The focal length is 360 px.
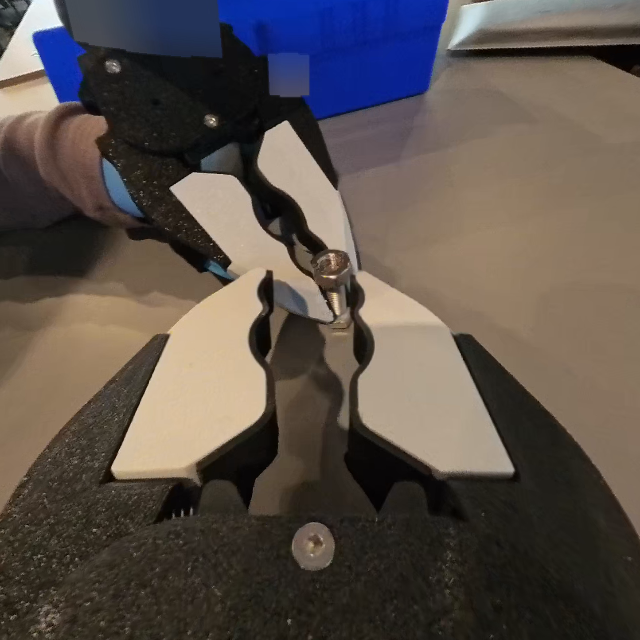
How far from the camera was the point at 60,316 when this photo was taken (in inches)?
8.49

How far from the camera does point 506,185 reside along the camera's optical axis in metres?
0.229

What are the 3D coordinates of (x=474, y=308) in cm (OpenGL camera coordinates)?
(7.9, 0.7, -18.4)

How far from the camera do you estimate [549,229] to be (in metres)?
0.206

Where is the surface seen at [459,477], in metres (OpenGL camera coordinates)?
(0.024, -0.027, -0.063)

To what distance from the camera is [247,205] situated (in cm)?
15.5

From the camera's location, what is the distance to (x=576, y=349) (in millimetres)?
167

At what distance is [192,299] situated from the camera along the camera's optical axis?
0.692 ft

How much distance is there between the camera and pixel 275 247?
0.158 m

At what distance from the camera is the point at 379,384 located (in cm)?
8.0

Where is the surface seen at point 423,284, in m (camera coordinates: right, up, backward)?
(0.056, 0.021, -0.196)

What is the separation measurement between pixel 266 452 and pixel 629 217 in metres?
0.242

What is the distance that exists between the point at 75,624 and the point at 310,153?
170 mm

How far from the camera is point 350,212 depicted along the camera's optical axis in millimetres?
234
